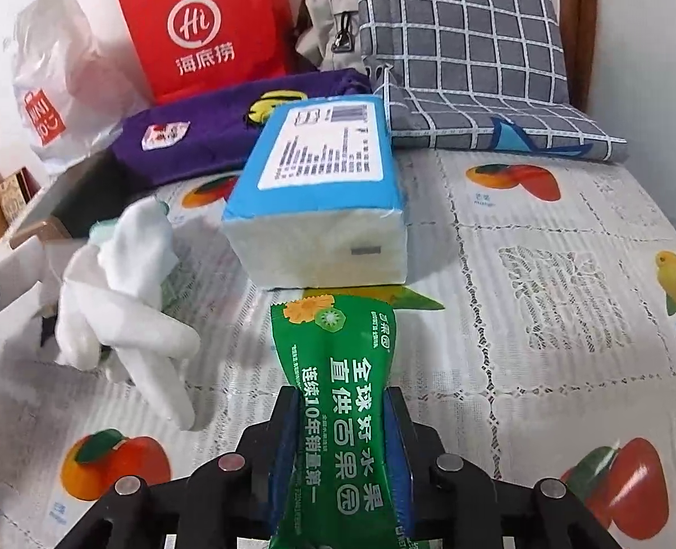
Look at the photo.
Looking at the point at (360, 358) and the point at (150, 65), the camera sits closer to the point at (360, 358).
Between the point at (467, 243) and the point at (129, 262), the one that lies farther from the camera is the point at (467, 243).
From the camera, the point at (200, 49) is more distant than the point at (180, 197) by 4.1 inches.
As the crow flies, the point at (204, 375) to the point at (180, 197) is 7.8 inches.
